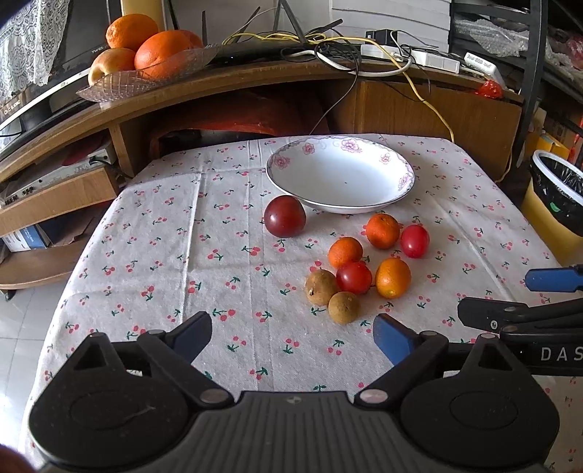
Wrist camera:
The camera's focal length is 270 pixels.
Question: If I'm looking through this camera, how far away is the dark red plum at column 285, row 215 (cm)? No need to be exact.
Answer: 25

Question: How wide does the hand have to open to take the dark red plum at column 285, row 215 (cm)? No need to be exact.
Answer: 4

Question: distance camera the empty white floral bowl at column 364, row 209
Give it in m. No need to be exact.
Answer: 0.27

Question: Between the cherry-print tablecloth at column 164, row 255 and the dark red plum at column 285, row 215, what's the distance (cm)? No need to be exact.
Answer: 13

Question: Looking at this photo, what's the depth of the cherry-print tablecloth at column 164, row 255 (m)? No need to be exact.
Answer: 0.26

